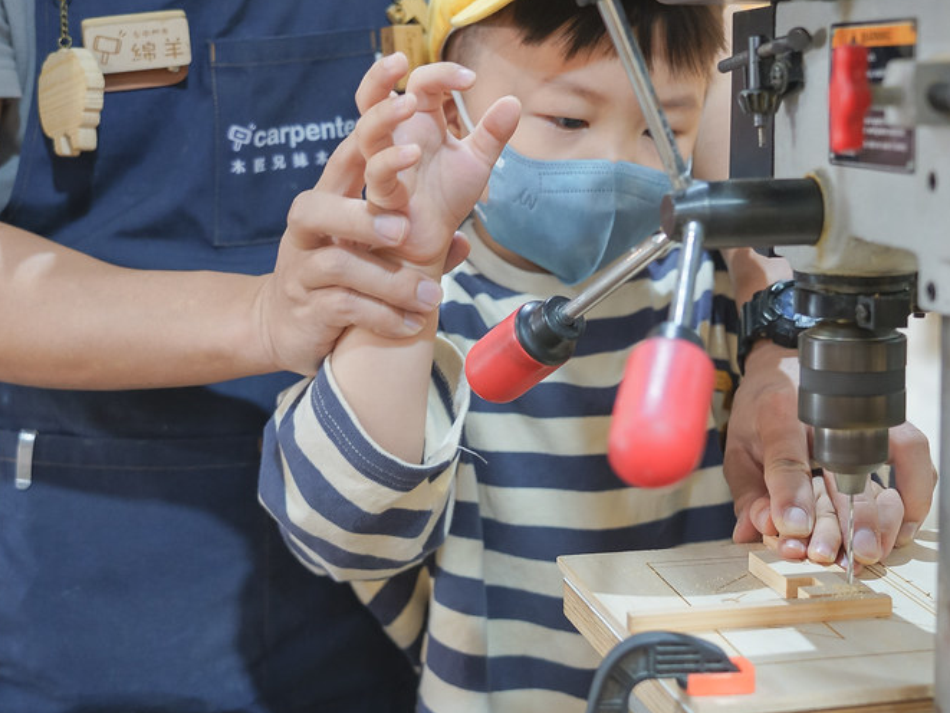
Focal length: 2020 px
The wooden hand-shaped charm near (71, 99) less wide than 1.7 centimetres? no
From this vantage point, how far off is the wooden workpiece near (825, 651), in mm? 952 millimetres
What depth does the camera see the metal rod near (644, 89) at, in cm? 92.4 centimetres
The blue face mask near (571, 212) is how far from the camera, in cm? 123.2 centimetres
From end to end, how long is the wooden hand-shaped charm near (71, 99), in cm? 6.6 centimetres
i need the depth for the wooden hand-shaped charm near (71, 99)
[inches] 47.7 inches
